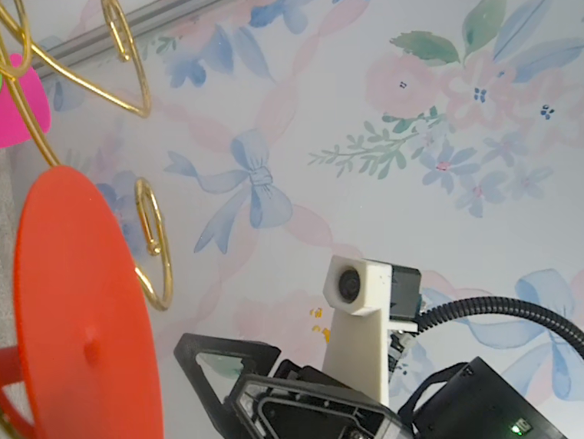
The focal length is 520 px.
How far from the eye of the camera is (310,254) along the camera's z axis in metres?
0.763

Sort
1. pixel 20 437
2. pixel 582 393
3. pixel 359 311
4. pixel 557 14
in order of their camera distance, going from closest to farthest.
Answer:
1. pixel 20 437
2. pixel 359 311
3. pixel 582 393
4. pixel 557 14

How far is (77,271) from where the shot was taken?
0.340 feet

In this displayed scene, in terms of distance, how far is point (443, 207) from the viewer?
76.3cm

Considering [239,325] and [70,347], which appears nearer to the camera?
[70,347]

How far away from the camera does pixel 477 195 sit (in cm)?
76.4

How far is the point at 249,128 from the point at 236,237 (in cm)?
15.7

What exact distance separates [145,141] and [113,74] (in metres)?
0.126

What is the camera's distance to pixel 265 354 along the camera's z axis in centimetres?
35.4

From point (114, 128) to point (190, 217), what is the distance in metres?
0.192

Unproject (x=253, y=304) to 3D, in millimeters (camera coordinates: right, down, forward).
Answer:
(-60, 114, 756)

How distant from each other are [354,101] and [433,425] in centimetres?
50.8

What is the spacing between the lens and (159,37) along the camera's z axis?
32.42 inches

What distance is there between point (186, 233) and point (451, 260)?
1.146 feet

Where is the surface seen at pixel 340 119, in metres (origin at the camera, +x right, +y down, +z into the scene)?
(0.057, -0.131, 0.791)

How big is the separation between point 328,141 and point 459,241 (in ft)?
0.670

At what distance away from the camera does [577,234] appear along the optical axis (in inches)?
29.51

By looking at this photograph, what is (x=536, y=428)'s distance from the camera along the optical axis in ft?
1.212

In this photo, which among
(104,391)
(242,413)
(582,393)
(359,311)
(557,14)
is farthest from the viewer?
(557,14)

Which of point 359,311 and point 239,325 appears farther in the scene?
point 239,325

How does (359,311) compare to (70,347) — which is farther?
(359,311)

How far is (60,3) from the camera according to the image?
70.9 cm

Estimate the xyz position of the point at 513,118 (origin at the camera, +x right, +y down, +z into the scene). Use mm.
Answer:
(261, -119, 778)
